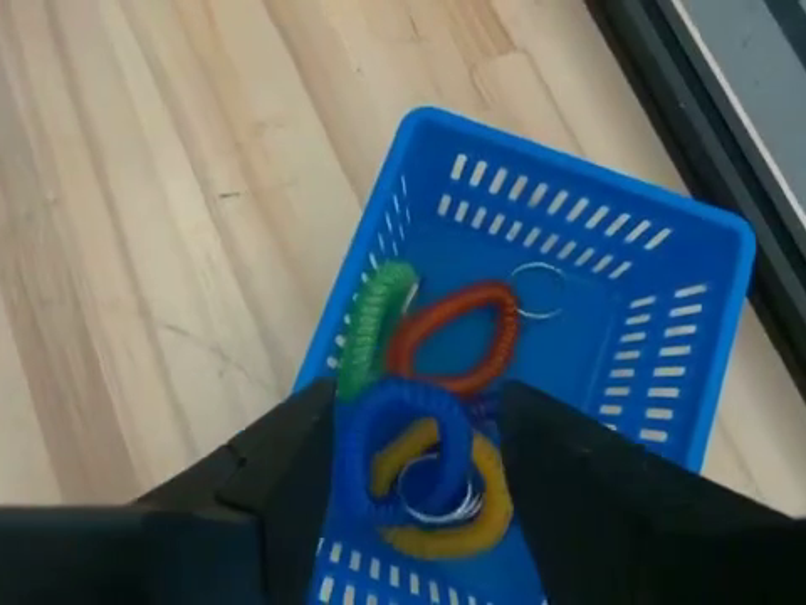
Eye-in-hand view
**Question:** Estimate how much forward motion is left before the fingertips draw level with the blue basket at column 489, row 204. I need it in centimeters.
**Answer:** 9.8 cm.

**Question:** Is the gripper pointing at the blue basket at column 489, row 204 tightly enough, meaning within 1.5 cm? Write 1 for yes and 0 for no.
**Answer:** 0

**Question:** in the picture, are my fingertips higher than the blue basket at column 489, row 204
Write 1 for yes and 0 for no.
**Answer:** 0.

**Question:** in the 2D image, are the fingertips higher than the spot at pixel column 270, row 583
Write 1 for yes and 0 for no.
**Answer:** 1.

